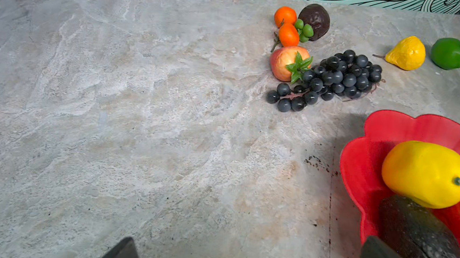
### To crop this photo so the yellow lemon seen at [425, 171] is cut out but the red apple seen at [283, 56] stays in, which side should be trimmed: left or right?
A. right
B. left
A.

### A robot must accept the correct claim about distance to the camera. Which does it accept: the dark avocado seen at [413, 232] is nearer or the red apple is nearer?
A. the dark avocado is nearer
B. the red apple is nearer
A.

### If you rotated this photo by 180 degrees, would the yellow lemon be the higher of the two, compared with the dark avocado?
A. yes
B. no
B.

### In a depth map coloured red for near and blue for far, would the red apple be redder than the dark avocado?
A. no
B. yes
A.

### In a mirrored, selfie-style preview of this shot, which way from the red apple is the dark avocado: left or right?
A. right
B. left
B.

### Seen through the front of a slide of this image, which side holds the red flower-shaped fruit bowl seen at [390, 127], left or right?
A. right
B. left
A.

